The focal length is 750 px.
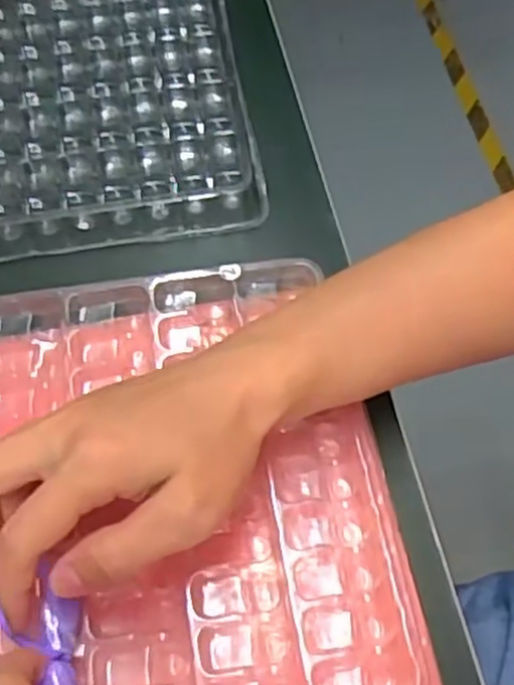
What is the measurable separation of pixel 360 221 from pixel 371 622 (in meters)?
1.809

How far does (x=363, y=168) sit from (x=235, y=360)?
72.16 inches

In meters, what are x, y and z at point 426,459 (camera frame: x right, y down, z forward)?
(0.284, 0.197, 1.241)

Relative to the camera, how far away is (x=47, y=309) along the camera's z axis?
1.450 feet

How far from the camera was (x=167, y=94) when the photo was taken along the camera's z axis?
52.6 centimetres

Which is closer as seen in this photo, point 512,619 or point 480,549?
point 512,619

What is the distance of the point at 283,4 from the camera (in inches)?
74.90

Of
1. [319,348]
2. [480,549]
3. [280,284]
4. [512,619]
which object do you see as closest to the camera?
[319,348]

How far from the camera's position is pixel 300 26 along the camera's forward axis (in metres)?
1.954

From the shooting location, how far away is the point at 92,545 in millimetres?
310

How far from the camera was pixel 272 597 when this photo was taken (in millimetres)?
367

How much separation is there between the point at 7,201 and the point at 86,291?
101mm

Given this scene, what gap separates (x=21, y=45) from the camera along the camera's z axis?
1.834 feet

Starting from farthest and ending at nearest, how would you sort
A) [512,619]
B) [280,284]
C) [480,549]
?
[480,549] → [512,619] → [280,284]

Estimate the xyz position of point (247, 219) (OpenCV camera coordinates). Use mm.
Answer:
(-6, -80, 498)

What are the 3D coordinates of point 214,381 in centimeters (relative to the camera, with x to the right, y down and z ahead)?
(-1.9, 1.9, 34.6)

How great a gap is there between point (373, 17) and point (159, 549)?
1.973m

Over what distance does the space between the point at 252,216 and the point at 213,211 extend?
2.6 centimetres

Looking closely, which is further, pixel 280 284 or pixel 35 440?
pixel 280 284

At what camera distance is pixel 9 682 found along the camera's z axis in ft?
0.881

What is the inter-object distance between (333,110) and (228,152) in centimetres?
163.6

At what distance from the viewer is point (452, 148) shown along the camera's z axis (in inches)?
84.93
